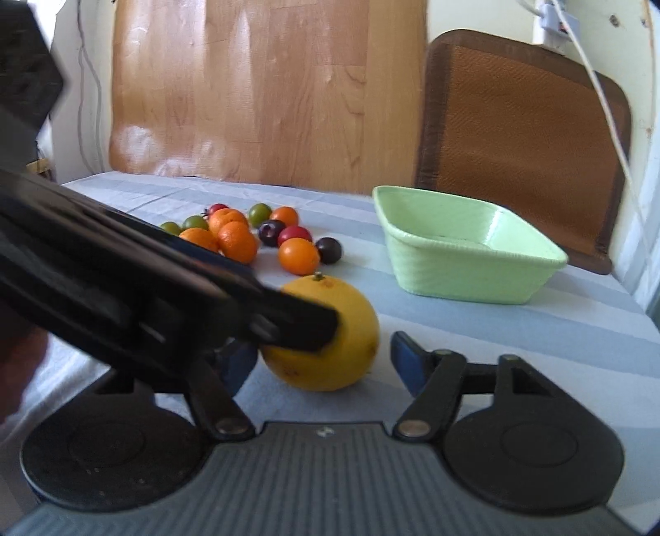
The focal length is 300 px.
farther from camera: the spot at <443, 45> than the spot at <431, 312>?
yes
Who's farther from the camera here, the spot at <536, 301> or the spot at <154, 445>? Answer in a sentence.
The spot at <536, 301> lies farther out.
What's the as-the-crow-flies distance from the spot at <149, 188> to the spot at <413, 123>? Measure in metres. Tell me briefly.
Close to 0.471 meters.
